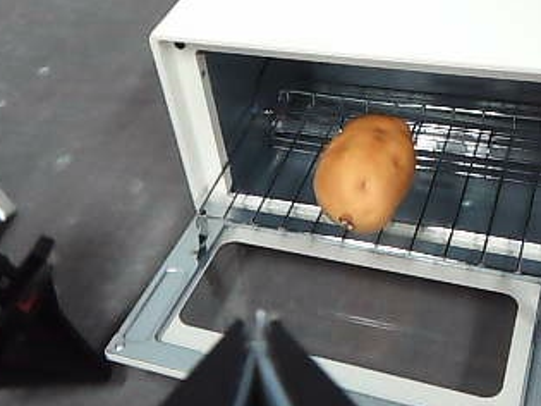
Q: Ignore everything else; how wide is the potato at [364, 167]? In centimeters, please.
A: Around 5.9 centimeters
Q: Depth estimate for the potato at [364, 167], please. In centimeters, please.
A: Around 50.3 centimeters
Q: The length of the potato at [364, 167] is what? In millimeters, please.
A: Around 83 millimeters
